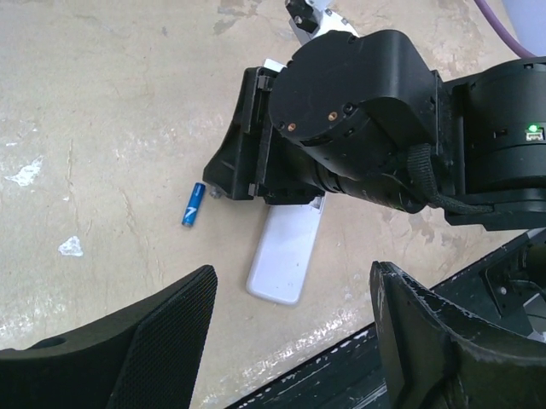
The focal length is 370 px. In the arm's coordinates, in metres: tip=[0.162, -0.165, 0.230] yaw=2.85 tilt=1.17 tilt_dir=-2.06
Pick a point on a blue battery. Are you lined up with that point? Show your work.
Blue battery: pixel (198, 193)
Where the gripper would land if lowered vertically: (209, 293)
Offset right in the image ≈ -0.020 m
Offset up in the image ≈ 0.091 m
Image right, in the arm's axes = (cos(yaw), sin(yaw)) = (cos(2.85), sin(2.85)) = (-0.958, 0.287)
Image up, in the arm's axes = (-sin(yaw), cos(yaw)) = (-0.287, -0.958)
Move = offset right × image right + offset up × image up = -0.020 × (-0.958, 0.287) + 0.091 × (-0.287, -0.958) = (-0.007, -0.093) m
Target = tip + move = (0.162, -0.165) + (-0.007, -0.093) = (0.155, -0.258) m
Distance to move = √((-0.007)² + (-0.093)²) = 0.093 m
Lined up (within 0.02 m)? 0.093 ≥ 0.02, so no
